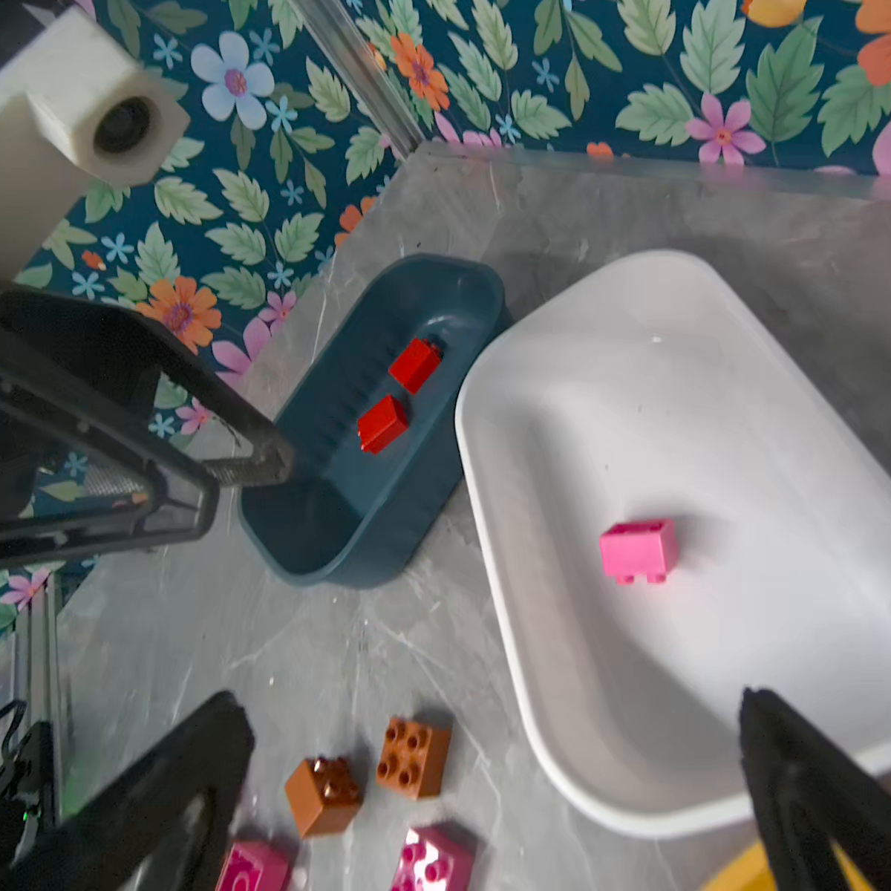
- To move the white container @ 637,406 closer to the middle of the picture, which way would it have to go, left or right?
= left
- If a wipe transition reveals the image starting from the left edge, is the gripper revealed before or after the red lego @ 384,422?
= after
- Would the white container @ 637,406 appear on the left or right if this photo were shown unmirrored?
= right
